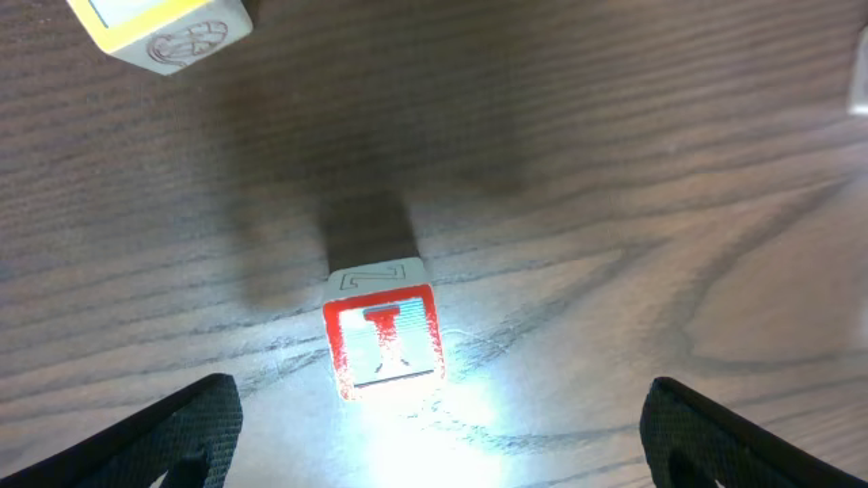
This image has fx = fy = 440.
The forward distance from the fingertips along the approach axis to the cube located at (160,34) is 39 millimetres.
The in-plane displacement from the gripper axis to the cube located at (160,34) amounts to 62 millimetres left and 71 millimetres up.
